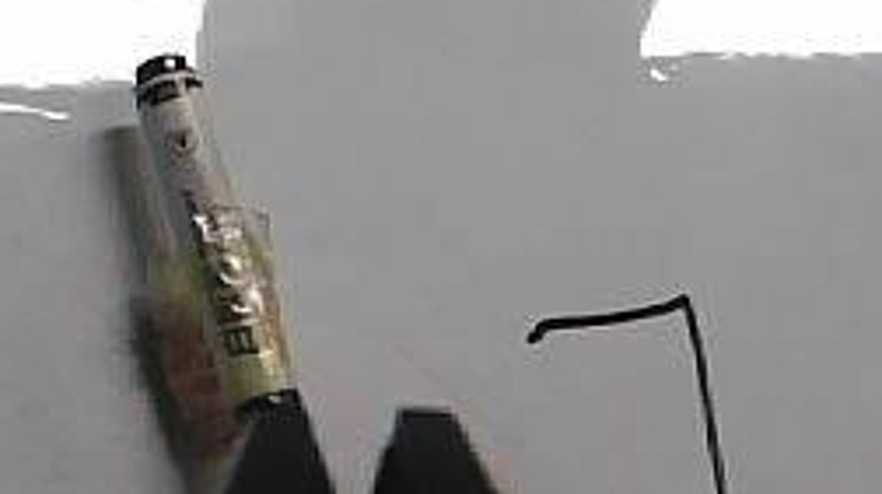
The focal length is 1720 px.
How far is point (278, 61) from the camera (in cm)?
42.2
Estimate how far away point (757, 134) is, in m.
0.491
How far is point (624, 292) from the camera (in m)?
0.441
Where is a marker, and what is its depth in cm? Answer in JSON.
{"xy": [211, 289], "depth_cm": 36.8}
